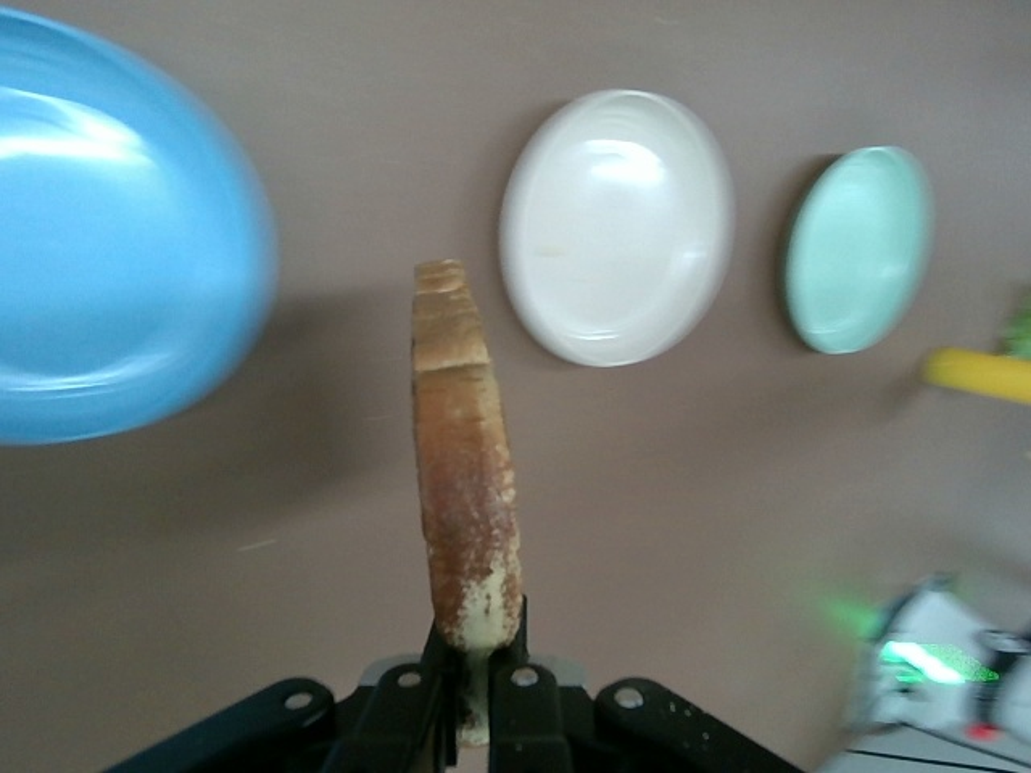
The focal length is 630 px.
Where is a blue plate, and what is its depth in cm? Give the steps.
Location: (137, 240)
Endpoints: (137, 58), (137, 425)
Size in pixels = 425 - 58 = 367 px
Real size: about 18.5 cm
Depth = focal length * real size / size in pixels = 630 * 18.5 / 367 = 31.8 cm
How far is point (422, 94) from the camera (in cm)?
38.8
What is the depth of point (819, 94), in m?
0.562
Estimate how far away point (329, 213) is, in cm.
38.0
